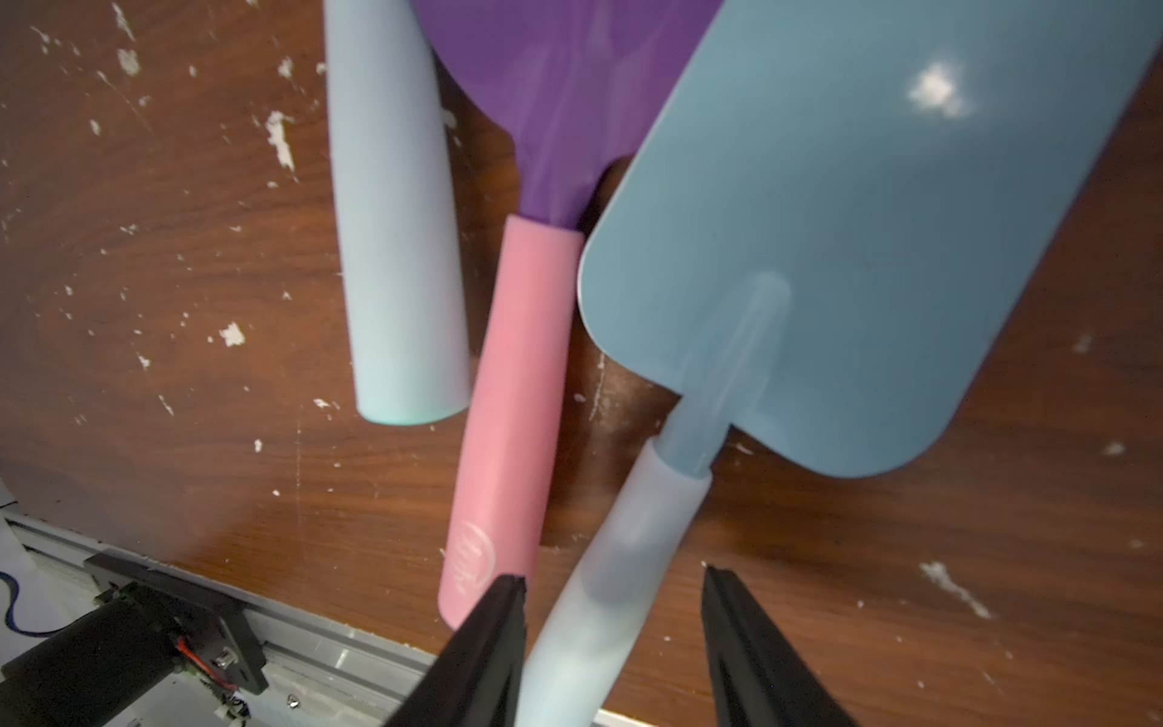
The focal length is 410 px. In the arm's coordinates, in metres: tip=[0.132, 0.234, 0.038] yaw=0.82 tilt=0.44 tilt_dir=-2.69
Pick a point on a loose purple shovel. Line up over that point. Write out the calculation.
Loose purple shovel: pixel (523, 389)
Where the gripper would land: (628, 578)
Offset right in the image ≈ -0.028 m
Offset up in the image ≈ 0.043 m
Image right, in the arm's axes = (cos(yaw), sin(yaw)) = (cos(0.82), sin(0.82)) = (0.682, 0.731)
Image up, in the arm's axes = (-sin(yaw), cos(yaw)) = (-0.731, 0.682)
Move = offset right × image right + offset up × image up = -0.028 × (0.682, 0.731) + 0.043 × (-0.731, 0.682) = (-0.051, 0.009) m
Goal = tip + move = (0.132, 0.234) + (-0.051, 0.009) = (0.081, 0.243) m
Distance to move = √((-0.051)² + 0.009²) = 0.052 m
Lined up already (within 0.02 m)? 0.052 ≥ 0.02, so no
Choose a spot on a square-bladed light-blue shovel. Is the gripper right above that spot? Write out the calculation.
Square-bladed light-blue shovel: pixel (850, 220)
Where the gripper would land: (628, 578)
Offset right in the image ≈ 0.035 m
Offset up in the image ≈ 0.078 m
Image right, in the arm's axes = (cos(yaw), sin(yaw)) = (cos(0.82), sin(0.82)) = (0.682, 0.731)
Image up, in the arm's axes = (-sin(yaw), cos(yaw)) = (-0.731, 0.682)
Move = offset right × image right + offset up × image up = 0.035 × (0.682, 0.731) + 0.078 × (-0.731, 0.682) = (-0.033, 0.079) m
Goal = tip + move = (0.132, 0.234) + (-0.033, 0.079) = (0.099, 0.313) m
Distance to move = √((-0.033)² + 0.079²) = 0.086 m
Lined up (within 0.02 m)? 0.086 ≥ 0.02, so no
